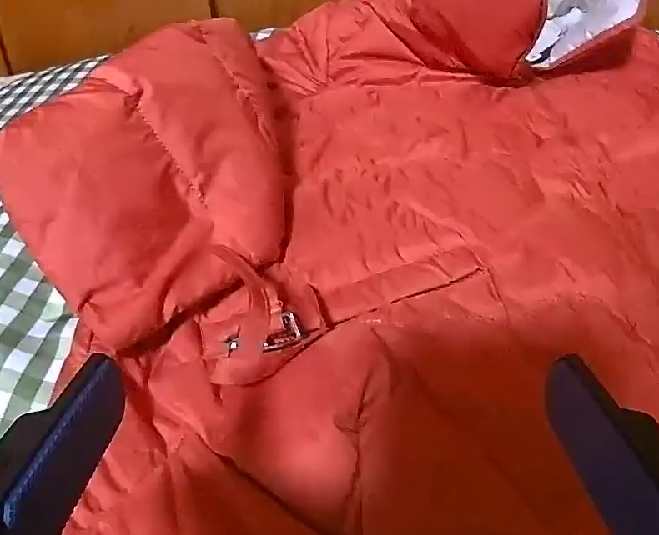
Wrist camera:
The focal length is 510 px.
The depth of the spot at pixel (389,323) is 23 cm.
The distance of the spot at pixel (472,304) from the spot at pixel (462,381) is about 4 cm.
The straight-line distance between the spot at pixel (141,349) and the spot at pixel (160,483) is 7 cm.
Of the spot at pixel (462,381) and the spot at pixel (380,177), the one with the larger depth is the spot at pixel (380,177).
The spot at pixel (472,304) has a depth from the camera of 23 cm.
